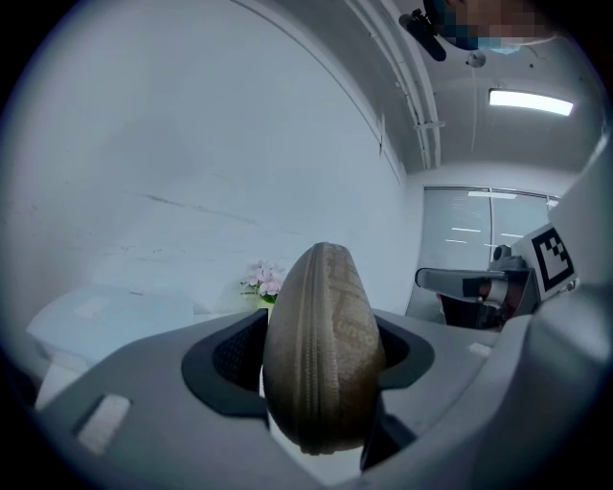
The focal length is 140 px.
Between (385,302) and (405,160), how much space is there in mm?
2209

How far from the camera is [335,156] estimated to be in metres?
0.70

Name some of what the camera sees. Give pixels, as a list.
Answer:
- case [324, 356]

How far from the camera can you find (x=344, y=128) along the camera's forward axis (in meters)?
0.72

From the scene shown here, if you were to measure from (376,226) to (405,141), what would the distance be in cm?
207.4

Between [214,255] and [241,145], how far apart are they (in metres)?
0.35

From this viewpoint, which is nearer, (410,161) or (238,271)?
(238,271)

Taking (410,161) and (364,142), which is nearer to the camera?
(364,142)

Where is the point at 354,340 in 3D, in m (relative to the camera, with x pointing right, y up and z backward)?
(0.023, -0.048, -0.061)

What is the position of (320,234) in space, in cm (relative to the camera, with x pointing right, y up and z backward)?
(6.2, 3.9, -67.8)

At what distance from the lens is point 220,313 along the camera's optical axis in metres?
0.40

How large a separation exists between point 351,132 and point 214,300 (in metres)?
1.14

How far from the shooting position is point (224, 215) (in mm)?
386

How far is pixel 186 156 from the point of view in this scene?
28.4cm

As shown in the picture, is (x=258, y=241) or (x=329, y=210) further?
(x=329, y=210)

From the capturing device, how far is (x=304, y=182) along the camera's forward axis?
0.57m

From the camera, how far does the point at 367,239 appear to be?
103.6 cm

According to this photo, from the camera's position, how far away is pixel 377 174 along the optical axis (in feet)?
3.59
